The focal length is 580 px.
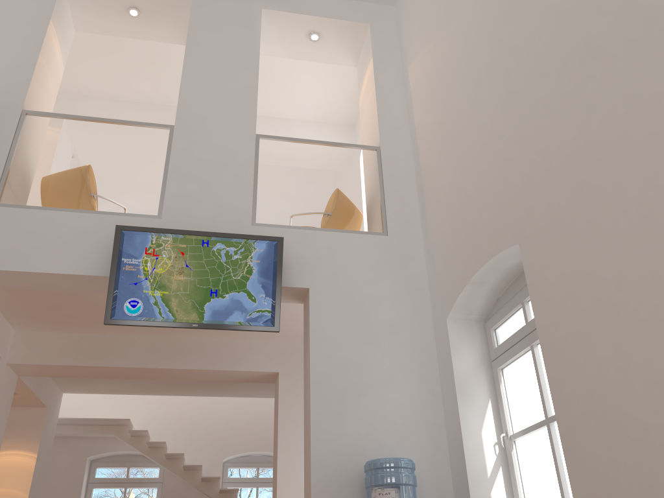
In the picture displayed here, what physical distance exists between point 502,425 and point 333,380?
1365 mm

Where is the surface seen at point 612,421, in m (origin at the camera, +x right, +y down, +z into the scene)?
(1.33, 0.82, 2.73)

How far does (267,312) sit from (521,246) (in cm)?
214

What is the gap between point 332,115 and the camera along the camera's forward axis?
29.4 feet

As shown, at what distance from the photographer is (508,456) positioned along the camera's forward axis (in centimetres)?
432

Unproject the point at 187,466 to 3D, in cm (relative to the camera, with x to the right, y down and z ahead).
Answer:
(-229, 344, 910)

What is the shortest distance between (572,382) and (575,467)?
43 centimetres

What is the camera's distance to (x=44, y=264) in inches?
187

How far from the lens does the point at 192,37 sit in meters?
6.32

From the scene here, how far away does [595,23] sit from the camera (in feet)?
10.1

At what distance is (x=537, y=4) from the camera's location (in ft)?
12.2

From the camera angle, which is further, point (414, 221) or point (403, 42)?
point (403, 42)

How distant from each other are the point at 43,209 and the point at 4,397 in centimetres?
294

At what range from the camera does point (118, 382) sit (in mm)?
8717

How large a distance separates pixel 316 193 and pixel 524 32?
247 centimetres

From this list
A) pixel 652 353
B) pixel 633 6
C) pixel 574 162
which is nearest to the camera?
pixel 652 353

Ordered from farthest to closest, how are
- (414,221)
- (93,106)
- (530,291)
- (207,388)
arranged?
(207,388) → (93,106) → (414,221) → (530,291)

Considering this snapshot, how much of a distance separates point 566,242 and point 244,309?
2619 mm

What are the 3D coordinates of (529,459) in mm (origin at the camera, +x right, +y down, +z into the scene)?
(1509, 1608, 4396)

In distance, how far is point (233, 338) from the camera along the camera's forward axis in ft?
23.7

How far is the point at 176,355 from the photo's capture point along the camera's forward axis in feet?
23.1

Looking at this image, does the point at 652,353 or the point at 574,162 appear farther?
the point at 574,162

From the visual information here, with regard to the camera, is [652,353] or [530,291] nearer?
[652,353]
